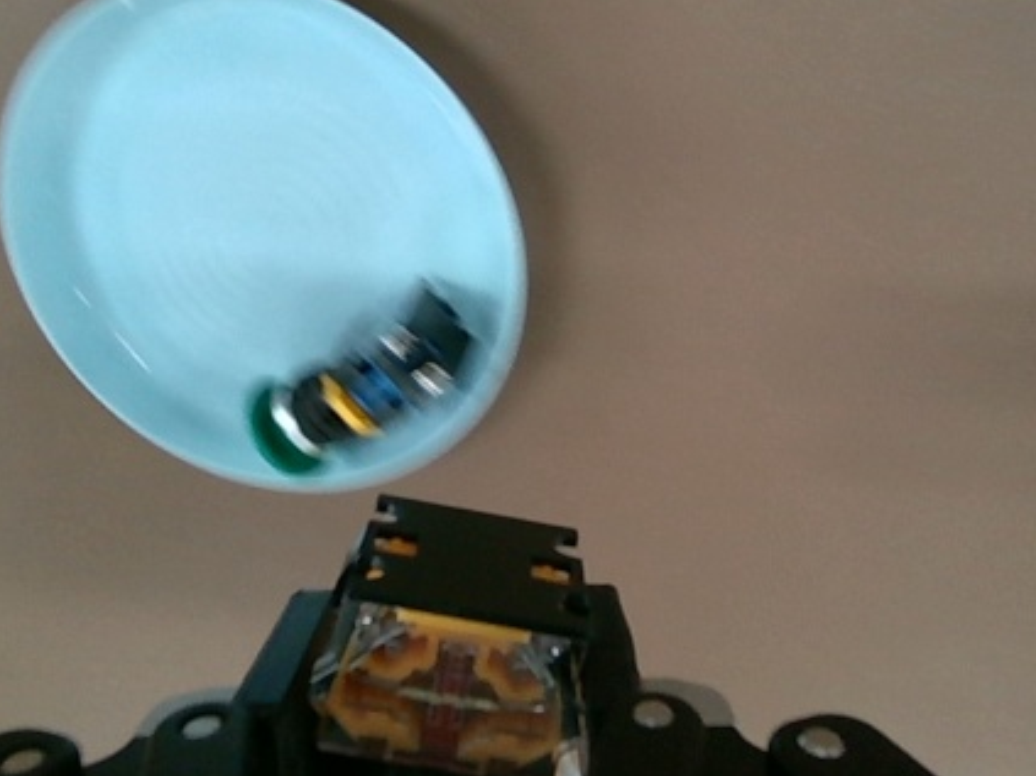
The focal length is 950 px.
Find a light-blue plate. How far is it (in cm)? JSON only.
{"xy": [187, 175], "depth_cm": 32.9}
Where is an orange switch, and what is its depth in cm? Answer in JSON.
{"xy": [454, 684], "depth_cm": 12.5}
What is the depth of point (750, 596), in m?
0.36
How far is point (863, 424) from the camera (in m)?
0.32
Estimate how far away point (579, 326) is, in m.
0.33
